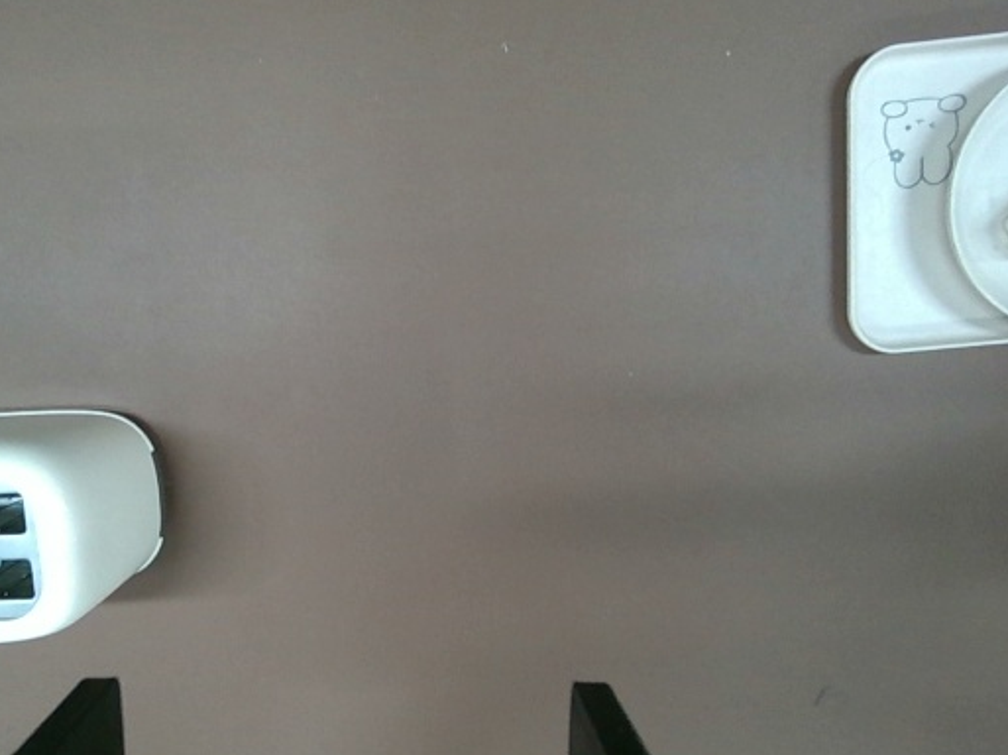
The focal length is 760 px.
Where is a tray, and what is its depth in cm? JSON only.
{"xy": [918, 95], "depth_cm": 55.0}
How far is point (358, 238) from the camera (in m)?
0.584
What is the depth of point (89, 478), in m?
0.489
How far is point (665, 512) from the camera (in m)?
0.610
